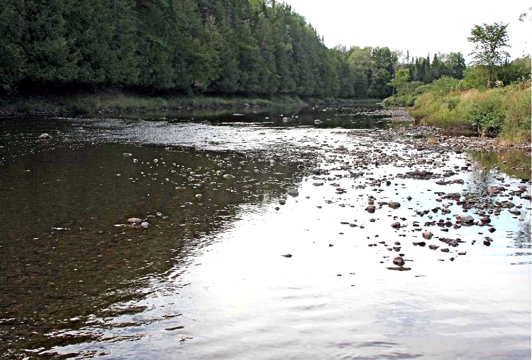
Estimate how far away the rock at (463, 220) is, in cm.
957.8
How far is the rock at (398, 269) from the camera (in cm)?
715.6
